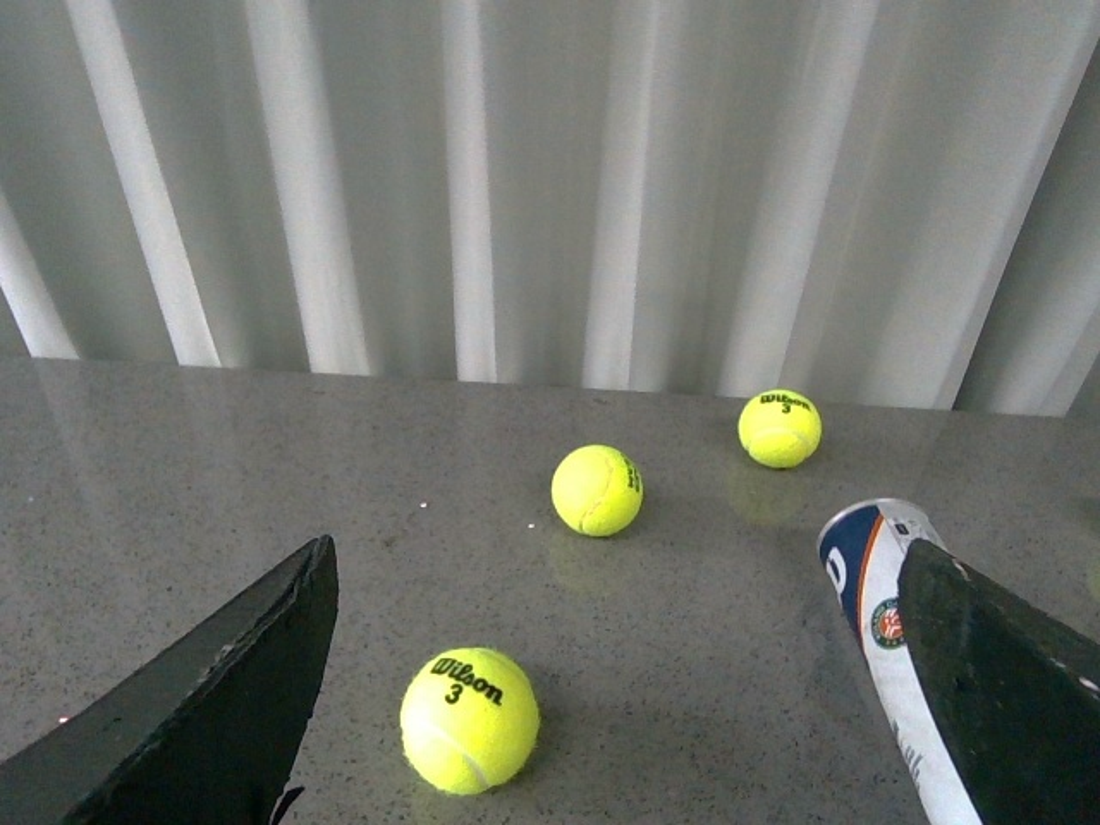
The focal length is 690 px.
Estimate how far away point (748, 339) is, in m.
0.690
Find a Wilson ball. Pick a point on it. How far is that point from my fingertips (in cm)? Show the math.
Where the fingertips would meet: at (609, 566), depth ≈ 10.2 cm
Wilson ball: at (468, 717), depth ≈ 31.7 cm
Forward = object depth - fingertip depth = 31.7 - 10.2 = 21.5 cm
Right of the fingertips ≈ -4.6 cm
Down from the fingertips ≈ 11.6 cm
Distance = √(forward² + right² + down²) = √(21.5² + (-4.6)² + 11.6²) = 24.9 cm
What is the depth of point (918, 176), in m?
0.606
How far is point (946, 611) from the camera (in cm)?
8.9
